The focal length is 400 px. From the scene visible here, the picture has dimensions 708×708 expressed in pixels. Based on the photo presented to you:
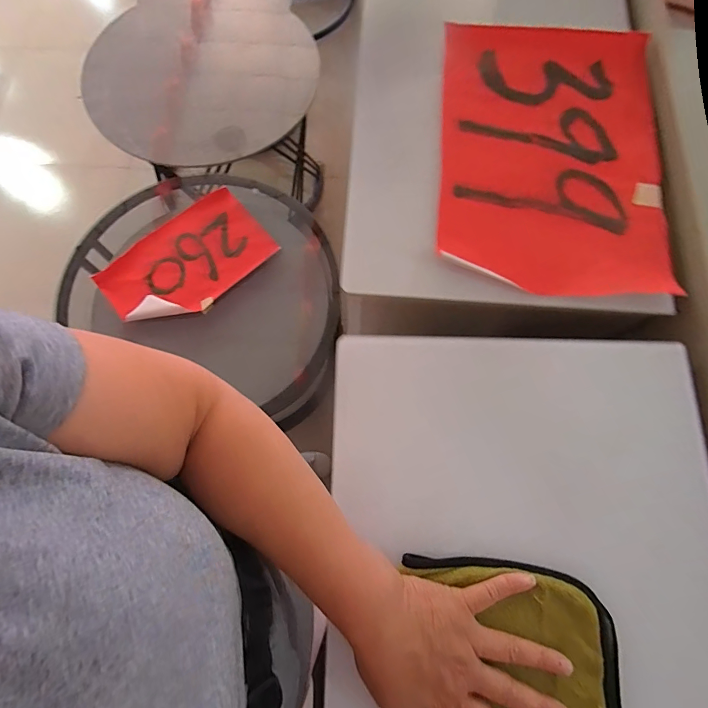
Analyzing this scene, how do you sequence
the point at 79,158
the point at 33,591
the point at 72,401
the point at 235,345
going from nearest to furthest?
the point at 33,591, the point at 72,401, the point at 235,345, the point at 79,158

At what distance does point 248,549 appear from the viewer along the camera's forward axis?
1.064 feet

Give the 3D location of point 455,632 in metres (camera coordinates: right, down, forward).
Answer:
(0.077, 0.212, 0.301)

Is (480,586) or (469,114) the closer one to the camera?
(480,586)

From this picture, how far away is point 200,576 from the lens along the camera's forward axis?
0.686 feet

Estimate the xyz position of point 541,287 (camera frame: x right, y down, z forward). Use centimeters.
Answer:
(19.9, -7.1, 41.9)

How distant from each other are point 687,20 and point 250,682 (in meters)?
0.92

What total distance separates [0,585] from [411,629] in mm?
250

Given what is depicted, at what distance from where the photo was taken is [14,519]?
6.14 inches

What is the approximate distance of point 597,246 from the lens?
1.410ft

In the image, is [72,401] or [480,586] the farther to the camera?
[480,586]

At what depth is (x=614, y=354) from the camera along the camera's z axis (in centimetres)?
39.6

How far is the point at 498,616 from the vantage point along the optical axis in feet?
1.06

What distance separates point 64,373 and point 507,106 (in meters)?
0.54

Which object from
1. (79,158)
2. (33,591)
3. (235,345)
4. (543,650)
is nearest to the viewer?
(33,591)

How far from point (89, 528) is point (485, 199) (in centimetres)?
45.9

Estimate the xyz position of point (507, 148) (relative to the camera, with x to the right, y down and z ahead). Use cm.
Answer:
(18.1, -24.2, 46.7)

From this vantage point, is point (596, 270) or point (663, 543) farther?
point (596, 270)

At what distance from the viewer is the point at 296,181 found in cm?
135.8

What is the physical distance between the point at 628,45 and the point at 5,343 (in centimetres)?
72.2

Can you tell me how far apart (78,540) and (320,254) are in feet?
2.92

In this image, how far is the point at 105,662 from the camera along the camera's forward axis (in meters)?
0.15

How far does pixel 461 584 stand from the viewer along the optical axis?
1.073ft
